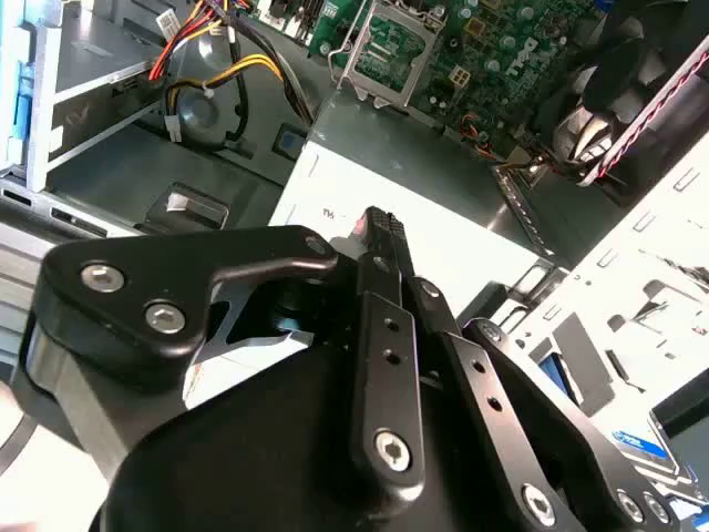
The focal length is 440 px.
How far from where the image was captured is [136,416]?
67 mm

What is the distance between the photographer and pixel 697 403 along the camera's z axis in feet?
5.370

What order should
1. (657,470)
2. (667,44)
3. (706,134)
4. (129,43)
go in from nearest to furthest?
(706,134), (667,44), (129,43), (657,470)

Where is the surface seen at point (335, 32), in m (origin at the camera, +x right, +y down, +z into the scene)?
(-0.012, -0.154, 0.290)

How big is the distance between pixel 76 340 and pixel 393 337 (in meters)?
0.056

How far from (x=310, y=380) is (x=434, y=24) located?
0.275 metres

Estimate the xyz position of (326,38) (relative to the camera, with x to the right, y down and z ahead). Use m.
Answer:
(-0.018, -0.151, 0.292)

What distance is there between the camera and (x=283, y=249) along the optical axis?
105 mm

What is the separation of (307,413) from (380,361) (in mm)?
16

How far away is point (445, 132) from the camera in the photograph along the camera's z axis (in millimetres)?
326

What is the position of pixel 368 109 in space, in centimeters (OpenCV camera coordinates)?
(1.0, -10.0, 28.4)

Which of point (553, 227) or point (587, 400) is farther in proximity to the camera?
point (587, 400)

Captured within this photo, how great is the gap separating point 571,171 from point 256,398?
0.194 metres

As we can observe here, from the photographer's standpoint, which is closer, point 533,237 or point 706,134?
point 706,134

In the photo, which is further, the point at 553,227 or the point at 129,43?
the point at 129,43

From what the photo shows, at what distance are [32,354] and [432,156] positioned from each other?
9.26 inches

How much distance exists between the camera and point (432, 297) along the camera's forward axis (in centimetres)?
12.4

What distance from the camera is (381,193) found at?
0.205 m

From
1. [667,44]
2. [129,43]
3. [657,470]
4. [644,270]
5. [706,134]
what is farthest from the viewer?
[644,270]

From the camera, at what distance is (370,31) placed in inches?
11.18

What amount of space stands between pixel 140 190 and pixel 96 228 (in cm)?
7.0

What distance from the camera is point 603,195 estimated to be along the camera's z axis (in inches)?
8.51

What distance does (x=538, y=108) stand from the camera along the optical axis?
265 millimetres
